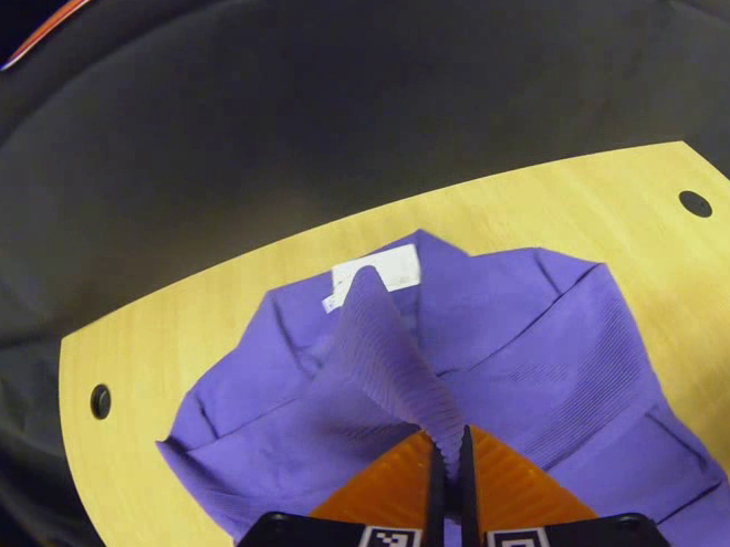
What depth does the camera see the purple jacket at (520, 384) at? Give it in m. No need to be exact. Answer in a sentence. -> The distance between the lens and the purple jacket at (520, 384) is 0.27 m.
How much larger is the depth of the point at (576, 371) than that of the point at (408, 525)? Give it in m. No need to be exact. Answer in a sentence. -> In this image, the point at (576, 371) is behind the point at (408, 525) by roughly 0.19 m.
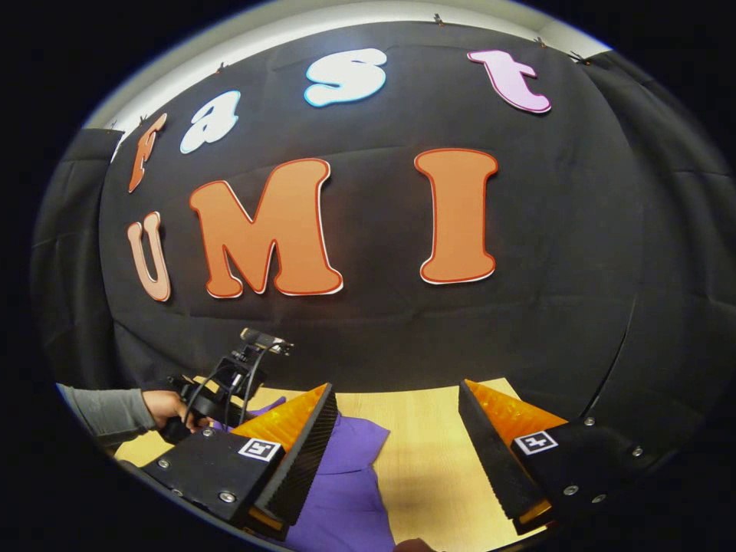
What depth does the camera see the table at (425, 445) at? Give it in m. No need to be exact. Answer in a sentence. -> The distance between the lens and the table at (425, 445) is 0.40 m.
How much larger is the depth of the point at (540, 359) than that of the point at (194, 191)? Give it in m. No need to be exact. Answer in a sentence. -> In this image, the point at (540, 359) is behind the point at (194, 191) by roughly 0.09 m.
